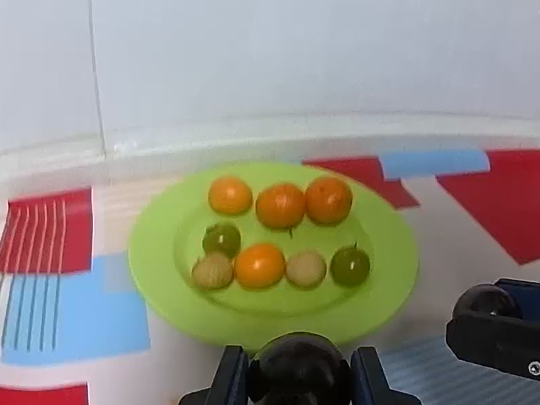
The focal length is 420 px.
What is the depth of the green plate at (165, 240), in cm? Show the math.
True span ~ 21.4 cm
Edge pixels: (131, 268), (414, 241)
Span in the image = sqrt((414 - 131)**2 + (268 - 241)**2) = 284 px
Depth = focal length * true span / span in the image = 420 * 21.4 / 284 = 31.6 cm
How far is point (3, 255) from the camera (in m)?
0.275
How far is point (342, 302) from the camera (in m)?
0.280
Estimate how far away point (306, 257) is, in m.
0.284
